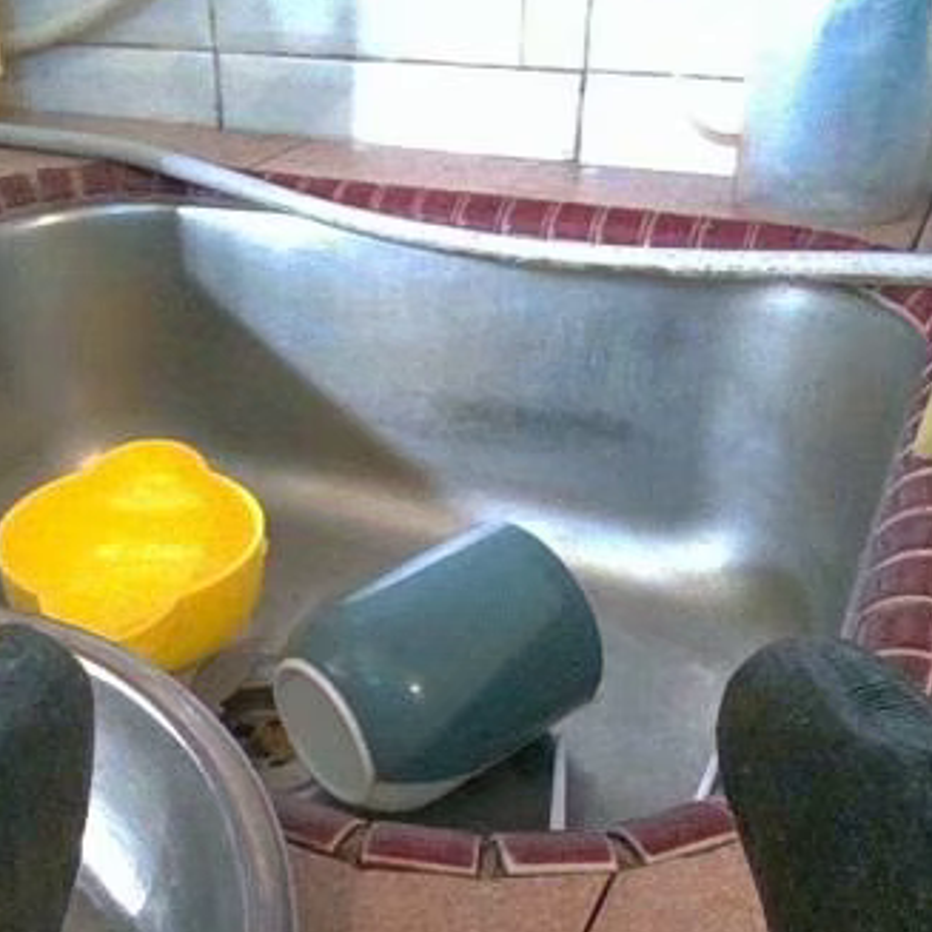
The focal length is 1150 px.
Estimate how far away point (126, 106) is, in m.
0.618
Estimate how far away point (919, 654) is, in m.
0.218
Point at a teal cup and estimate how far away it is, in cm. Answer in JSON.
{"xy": [426, 676], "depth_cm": 37.9}
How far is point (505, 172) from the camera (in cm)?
51.0
